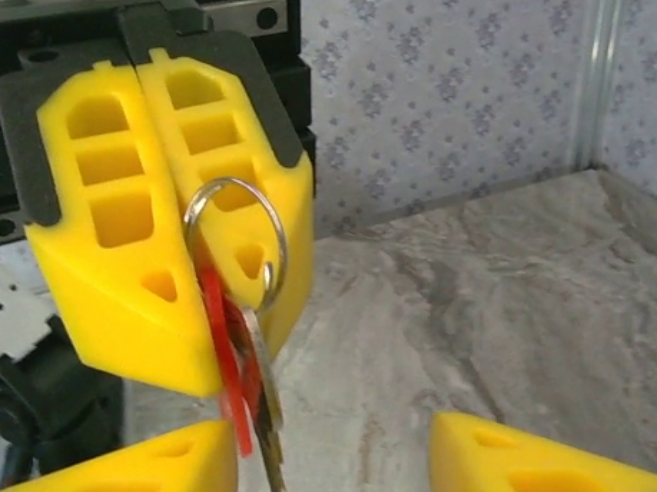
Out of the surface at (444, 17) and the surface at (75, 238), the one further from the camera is the surface at (444, 17).
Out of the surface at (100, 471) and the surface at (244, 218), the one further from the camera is the surface at (244, 218).
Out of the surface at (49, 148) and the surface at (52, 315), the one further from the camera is the surface at (52, 315).
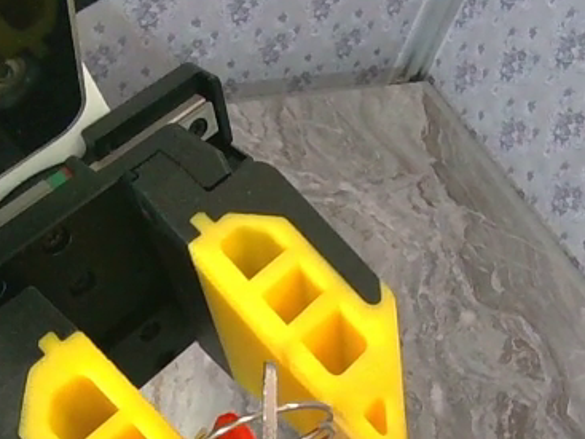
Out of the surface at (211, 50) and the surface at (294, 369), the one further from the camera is the surface at (211, 50).
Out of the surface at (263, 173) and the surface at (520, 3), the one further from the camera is the surface at (520, 3).
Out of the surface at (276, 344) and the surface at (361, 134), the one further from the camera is the surface at (361, 134).
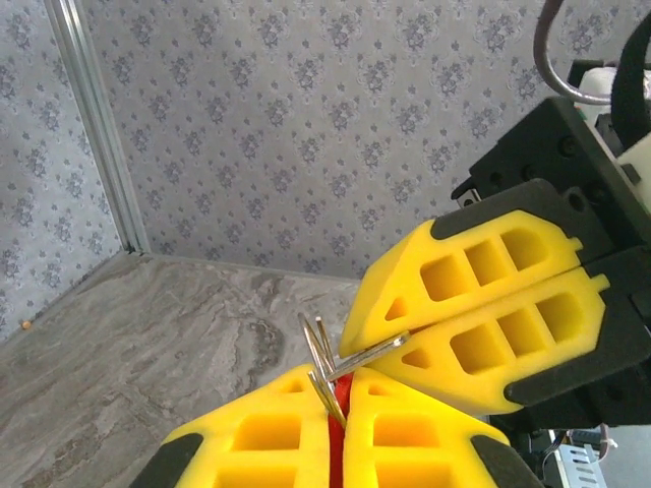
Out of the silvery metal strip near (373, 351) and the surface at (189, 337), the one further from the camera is the surface at (189, 337).
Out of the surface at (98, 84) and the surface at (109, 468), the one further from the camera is the surface at (98, 84).
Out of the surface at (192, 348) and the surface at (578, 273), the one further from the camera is the surface at (192, 348).
